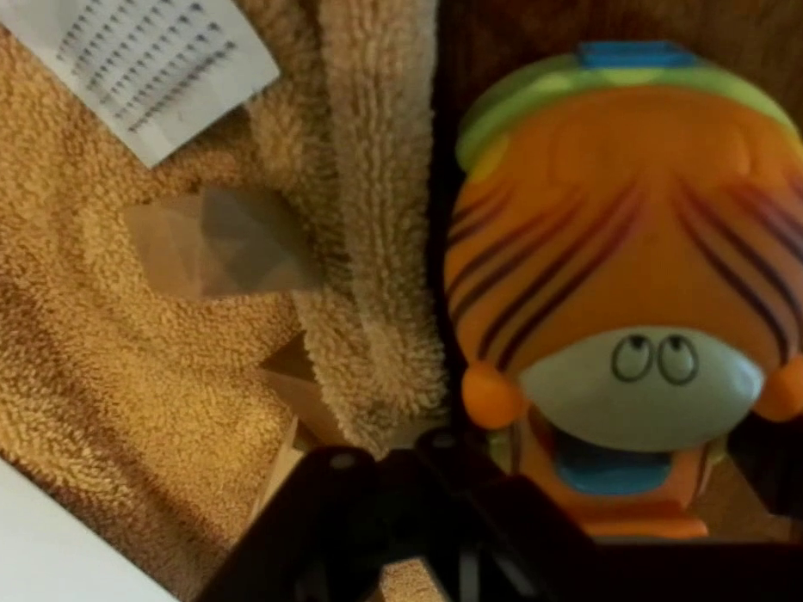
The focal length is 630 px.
Please check if the wooden block at column 219, row 243's width goes beyond 0.01 meters. Reply YES or NO. -> YES
Which object has the greater depth, the wooden block at column 219, row 243 or the tan cloth? Tell me briefly. -> The tan cloth, by depth.
